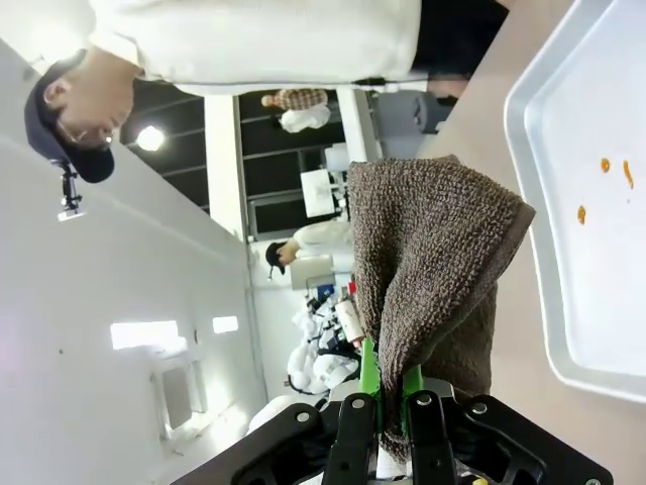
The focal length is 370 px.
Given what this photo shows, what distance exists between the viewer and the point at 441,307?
3.96 inches

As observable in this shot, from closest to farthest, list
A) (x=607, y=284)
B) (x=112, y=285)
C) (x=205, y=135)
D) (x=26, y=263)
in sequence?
(x=607, y=284)
(x=26, y=263)
(x=112, y=285)
(x=205, y=135)

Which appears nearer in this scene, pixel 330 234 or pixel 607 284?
pixel 607 284

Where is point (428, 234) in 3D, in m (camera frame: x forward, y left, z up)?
(0.107, -0.033, 0.006)

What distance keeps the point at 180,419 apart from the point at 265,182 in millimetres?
3550

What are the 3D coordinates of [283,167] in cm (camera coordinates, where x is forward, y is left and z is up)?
(528.1, 50.2, 126.3)

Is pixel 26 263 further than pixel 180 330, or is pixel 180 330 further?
pixel 180 330

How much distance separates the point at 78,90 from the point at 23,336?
1464 mm

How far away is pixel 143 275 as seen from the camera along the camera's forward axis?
2704 millimetres

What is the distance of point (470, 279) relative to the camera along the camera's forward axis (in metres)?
0.097

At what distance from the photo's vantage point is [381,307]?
0.403 feet

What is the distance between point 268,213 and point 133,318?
3.172 m

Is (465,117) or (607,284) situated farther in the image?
(465,117)

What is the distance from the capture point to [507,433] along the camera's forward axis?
0.078 meters

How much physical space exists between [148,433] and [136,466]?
30.7 cm

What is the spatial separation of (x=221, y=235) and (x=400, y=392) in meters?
4.828

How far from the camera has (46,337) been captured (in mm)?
1528

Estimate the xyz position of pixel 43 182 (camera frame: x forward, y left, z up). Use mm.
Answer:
(1672, 1564, 406)

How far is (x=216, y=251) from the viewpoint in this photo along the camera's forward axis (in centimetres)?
446.0

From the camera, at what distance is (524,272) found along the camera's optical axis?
0.469 m

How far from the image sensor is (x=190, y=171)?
5081 millimetres

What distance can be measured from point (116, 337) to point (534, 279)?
244.1 centimetres

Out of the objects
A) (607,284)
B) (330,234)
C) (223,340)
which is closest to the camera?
(607,284)
